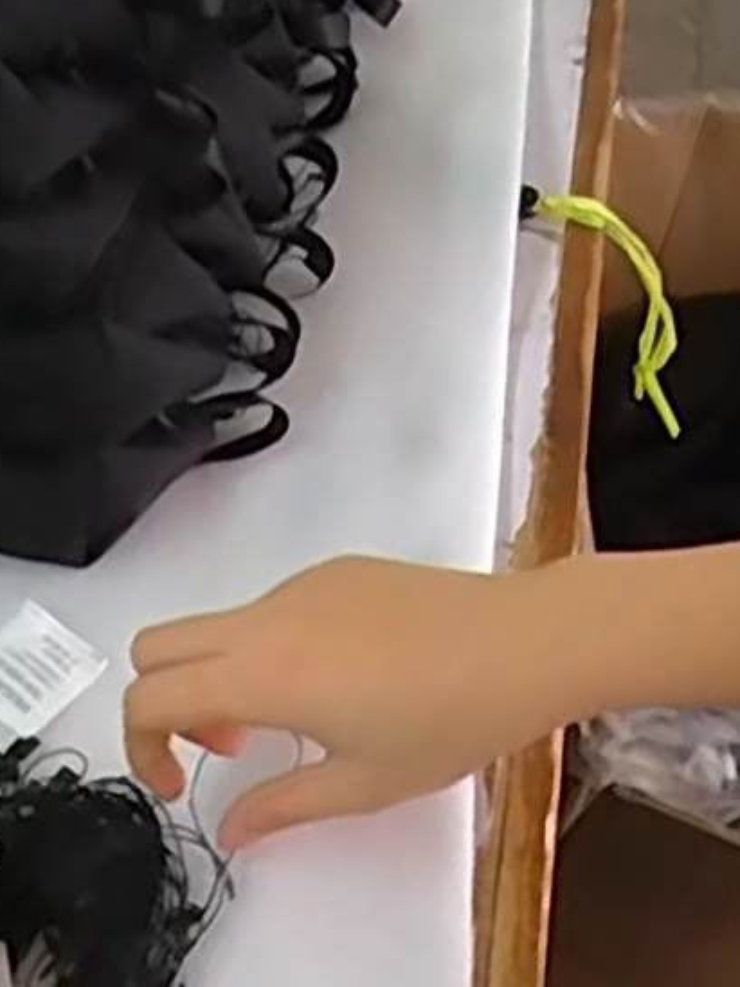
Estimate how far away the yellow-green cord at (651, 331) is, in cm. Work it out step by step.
Endpoints: (520, 188), (679, 436)
True span ~ 14.8 cm
Span in pixels = sqrt((679 - 520)**2 + (436 - 188)**2) = 295 px
Focal length ~ 1330 px
Depth = focal length * true span / span in pixels = 1330 * 14.8 / 295 = 66.7 cm
